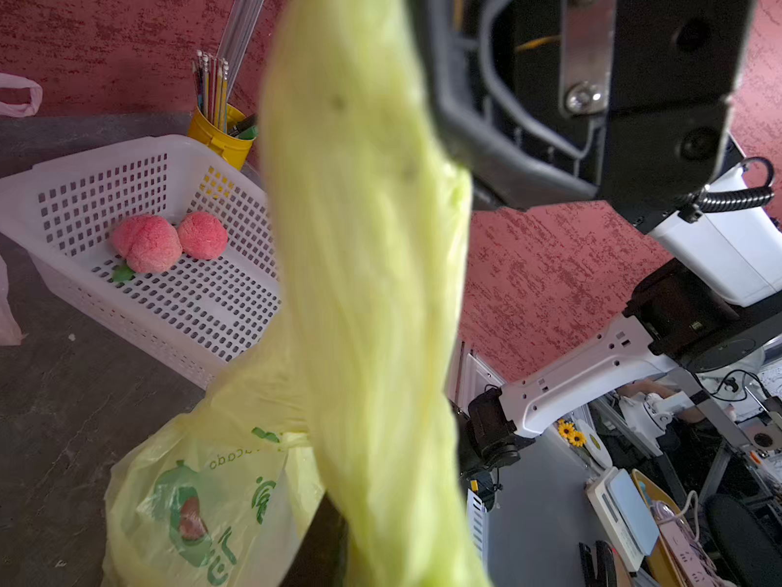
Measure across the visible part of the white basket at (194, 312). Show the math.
Physical size ≈ 24.9 cm
Edge pixels: (88, 315), (200, 143)
Size in the image = √((200 - 88)² + (315 - 143)²) = 205 px
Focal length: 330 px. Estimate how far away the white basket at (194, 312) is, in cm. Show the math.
Depth = focal length × physical size / size in the image = 330 × 24.9 / 205 = 40.1 cm
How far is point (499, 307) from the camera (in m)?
0.757
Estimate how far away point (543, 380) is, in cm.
43.2
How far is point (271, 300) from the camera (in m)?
0.509
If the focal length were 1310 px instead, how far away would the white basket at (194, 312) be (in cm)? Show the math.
Depth = focal length × physical size / size in the image = 1310 × 24.9 / 205 = 159.1 cm
